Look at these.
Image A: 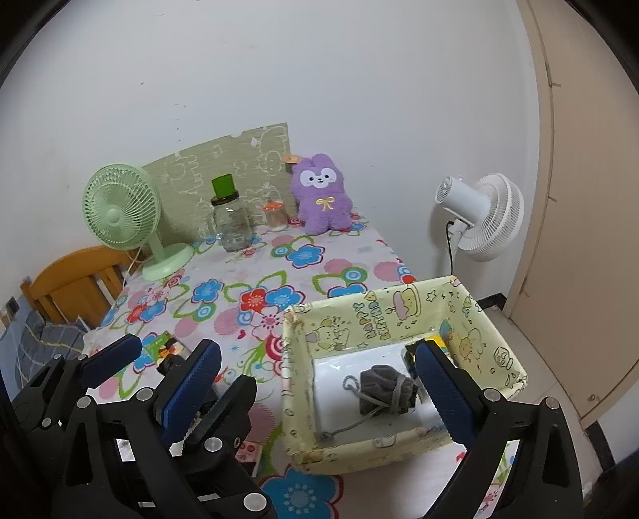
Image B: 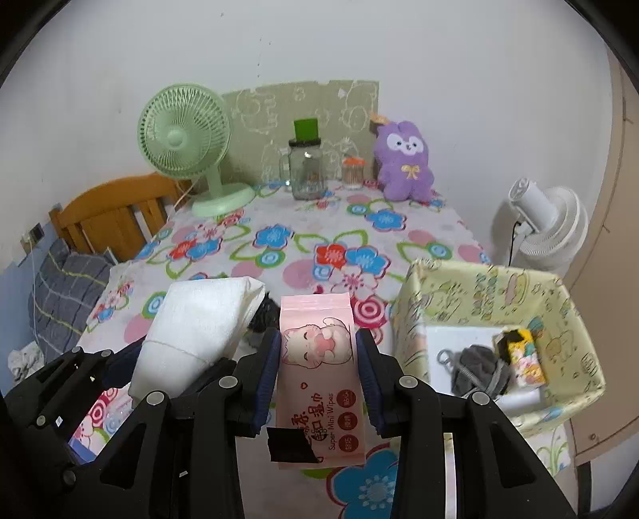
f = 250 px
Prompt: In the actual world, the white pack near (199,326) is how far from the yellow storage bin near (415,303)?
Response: 14.8 centimetres

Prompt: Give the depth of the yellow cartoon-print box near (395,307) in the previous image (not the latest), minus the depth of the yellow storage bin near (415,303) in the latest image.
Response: 8.4 centimetres

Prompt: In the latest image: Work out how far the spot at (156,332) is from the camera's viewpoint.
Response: 10.4 centimetres

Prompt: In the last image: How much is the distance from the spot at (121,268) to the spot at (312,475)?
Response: 76.4 centimetres

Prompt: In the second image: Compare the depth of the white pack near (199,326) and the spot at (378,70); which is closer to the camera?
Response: the white pack near (199,326)

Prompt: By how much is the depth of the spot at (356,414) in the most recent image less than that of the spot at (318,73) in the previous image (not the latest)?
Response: 40.0 centimetres

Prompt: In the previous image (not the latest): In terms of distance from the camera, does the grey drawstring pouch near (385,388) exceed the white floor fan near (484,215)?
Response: no

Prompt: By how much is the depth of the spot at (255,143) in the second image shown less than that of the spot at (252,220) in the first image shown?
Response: 11.5 centimetres

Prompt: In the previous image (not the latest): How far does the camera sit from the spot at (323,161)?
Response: 61.3 centimetres

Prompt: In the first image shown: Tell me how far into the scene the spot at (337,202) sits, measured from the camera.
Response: 58.4 centimetres

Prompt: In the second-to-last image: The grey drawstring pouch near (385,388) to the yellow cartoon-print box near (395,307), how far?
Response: 8.9 centimetres

